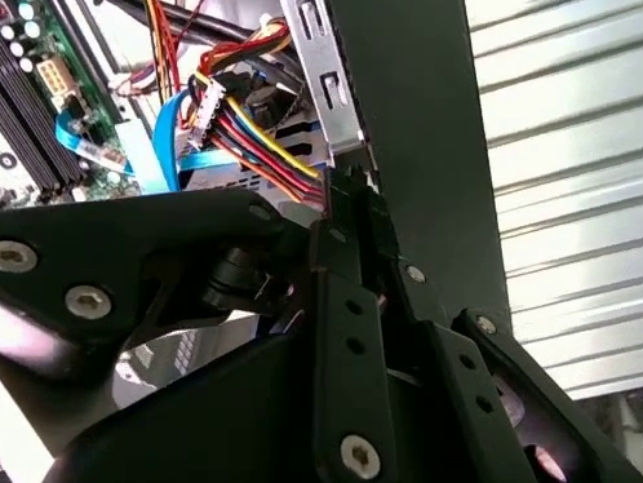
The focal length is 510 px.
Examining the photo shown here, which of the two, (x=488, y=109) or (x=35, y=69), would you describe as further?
(x=488, y=109)

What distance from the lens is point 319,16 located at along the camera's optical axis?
144 millimetres

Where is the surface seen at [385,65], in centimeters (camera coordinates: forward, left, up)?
(14.9, -1.9, 5.1)

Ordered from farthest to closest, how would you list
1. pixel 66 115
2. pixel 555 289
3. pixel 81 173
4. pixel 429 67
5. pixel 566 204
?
pixel 555 289
pixel 566 204
pixel 81 173
pixel 66 115
pixel 429 67

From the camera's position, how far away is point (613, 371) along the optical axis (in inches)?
18.87

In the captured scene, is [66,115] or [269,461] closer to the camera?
[269,461]

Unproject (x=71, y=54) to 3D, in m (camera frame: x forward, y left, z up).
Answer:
(0.294, 0.147, 0.110)

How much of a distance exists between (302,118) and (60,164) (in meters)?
0.166

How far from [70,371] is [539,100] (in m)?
0.340

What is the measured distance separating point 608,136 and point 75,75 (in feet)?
1.144

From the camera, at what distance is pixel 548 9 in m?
0.304

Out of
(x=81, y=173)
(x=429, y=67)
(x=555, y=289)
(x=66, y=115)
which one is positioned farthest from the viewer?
(x=555, y=289)

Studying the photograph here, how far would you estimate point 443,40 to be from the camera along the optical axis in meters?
0.145

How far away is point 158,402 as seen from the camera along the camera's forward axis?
66mm

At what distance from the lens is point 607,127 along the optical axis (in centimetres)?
34.7

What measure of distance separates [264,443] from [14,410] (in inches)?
1.26

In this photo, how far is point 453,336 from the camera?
0.101 metres

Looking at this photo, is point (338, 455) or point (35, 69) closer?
point (338, 455)

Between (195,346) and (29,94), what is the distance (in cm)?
18.1

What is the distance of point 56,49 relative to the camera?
0.291m

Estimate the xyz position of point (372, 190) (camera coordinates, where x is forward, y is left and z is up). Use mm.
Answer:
(161, -16, 16)

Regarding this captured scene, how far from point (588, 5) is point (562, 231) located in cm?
16.4

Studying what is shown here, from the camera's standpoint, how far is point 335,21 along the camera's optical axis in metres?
0.142
